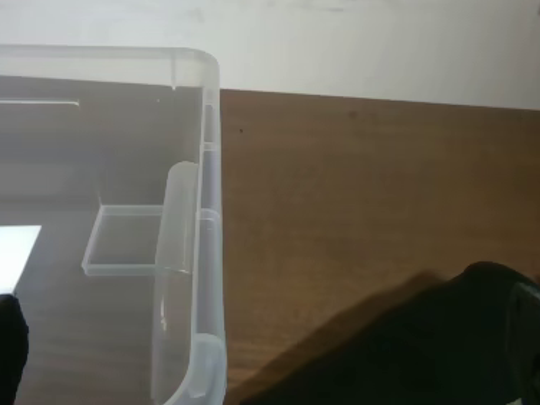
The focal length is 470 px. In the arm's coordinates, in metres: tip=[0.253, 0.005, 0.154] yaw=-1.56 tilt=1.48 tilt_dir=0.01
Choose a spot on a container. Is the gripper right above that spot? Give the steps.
Container: at (7, 165)
Where the gripper would land: below the image
Error right in the image ≈ -0.184 m
Error up in the image ≈ 0.244 m
Image right, in the arm's axes = (cos(yaw), sin(yaw)) = (cos(-1.56), sin(-1.56)) = (0.011, -1.000)
Image up, in the arm's axes = (-sin(yaw), cos(yaw)) = (1.000, 0.011)
Move = error right × image right + error up × image up = -0.184 × (0.011, -1.000) + 0.244 × (1.000, 0.011) = (0.242, 0.187) m
New position = tip + move = (0.253, 0.005) + (0.242, 0.187) = (0.495, 0.192) m
Distance to move = √(0.242² + 0.187²) = 0.306 m
Lined up (within 0.02 m)? 0.306 ≥ 0.02, so no
